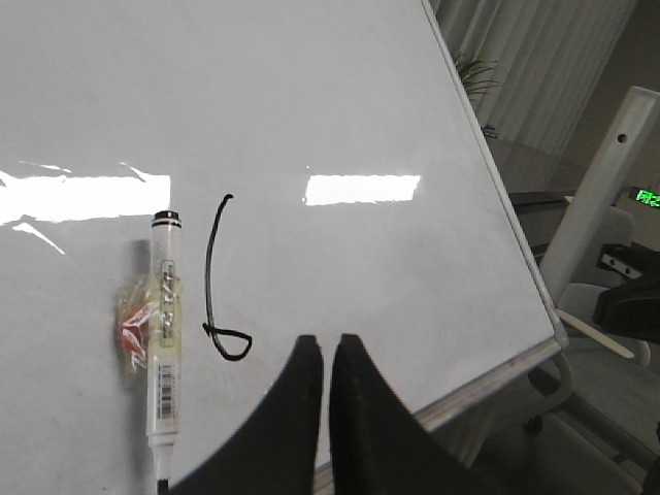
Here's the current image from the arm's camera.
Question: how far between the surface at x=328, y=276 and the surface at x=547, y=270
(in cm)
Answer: My estimate is 38.3cm.

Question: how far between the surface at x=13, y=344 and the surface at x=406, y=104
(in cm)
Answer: My estimate is 43.0cm.

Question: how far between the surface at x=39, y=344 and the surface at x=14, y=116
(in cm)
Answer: My estimate is 11.4cm.

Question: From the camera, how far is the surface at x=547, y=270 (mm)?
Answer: It's about 639mm away.

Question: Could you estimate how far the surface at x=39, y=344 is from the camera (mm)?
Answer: About 230mm.

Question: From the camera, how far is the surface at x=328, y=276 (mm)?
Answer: Close to 369mm.

